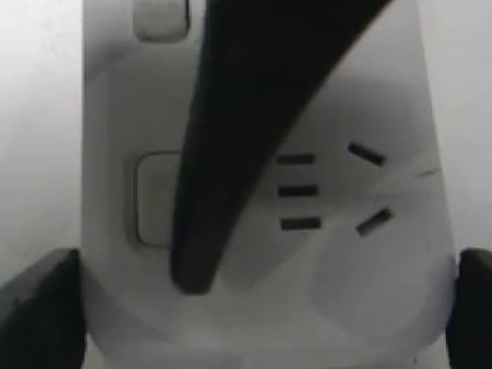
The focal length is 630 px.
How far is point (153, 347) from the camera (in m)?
0.11
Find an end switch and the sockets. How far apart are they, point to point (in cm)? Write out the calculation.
End switch: at (155, 199), depth ≈ 11.8 cm
Sockets: at (320, 188), depth ≈ 12.1 cm
Gap across the image ≈ 3.1 cm
Depth gap = 12.1 - 11.8 = 0.3 cm
Straight-line distance = sqrt(gap across the image^2 + depth gap^2) = sqrt(3.1^2 + 0.3^2) = 3.1 cm
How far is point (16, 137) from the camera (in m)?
0.15
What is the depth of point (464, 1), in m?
0.17
